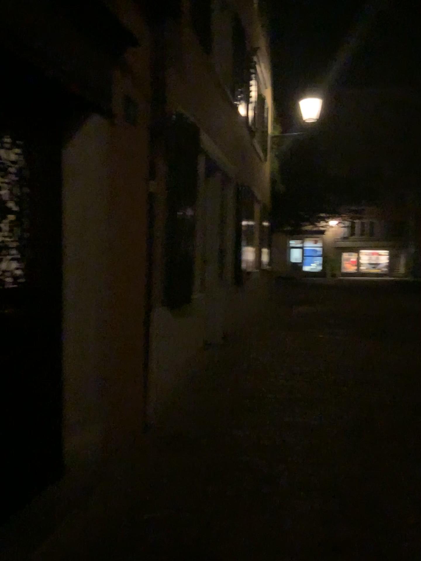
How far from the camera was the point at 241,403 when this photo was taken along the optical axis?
395 cm

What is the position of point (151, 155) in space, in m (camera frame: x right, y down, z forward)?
(-0.40, -0.81, 3.18)

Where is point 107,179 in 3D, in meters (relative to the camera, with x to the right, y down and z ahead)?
(-0.57, -0.53, 2.62)

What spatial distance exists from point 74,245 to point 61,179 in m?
0.36

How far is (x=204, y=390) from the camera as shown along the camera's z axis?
14.0 ft

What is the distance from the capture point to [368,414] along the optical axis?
12.3 ft

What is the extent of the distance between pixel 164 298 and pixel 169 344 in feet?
1.44

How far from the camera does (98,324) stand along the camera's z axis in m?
2.63

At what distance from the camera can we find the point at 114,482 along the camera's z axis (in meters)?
2.58

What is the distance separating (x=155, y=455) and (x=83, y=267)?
1.29 m

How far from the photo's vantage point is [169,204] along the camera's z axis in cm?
347

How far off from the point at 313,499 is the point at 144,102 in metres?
2.59

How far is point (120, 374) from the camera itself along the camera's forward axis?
9.15 ft

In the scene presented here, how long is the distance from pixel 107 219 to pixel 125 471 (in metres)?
1.46

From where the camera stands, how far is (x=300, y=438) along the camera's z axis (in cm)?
328

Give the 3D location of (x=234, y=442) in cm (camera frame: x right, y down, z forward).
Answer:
(17, 114, 318)

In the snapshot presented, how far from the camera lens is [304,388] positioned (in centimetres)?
438
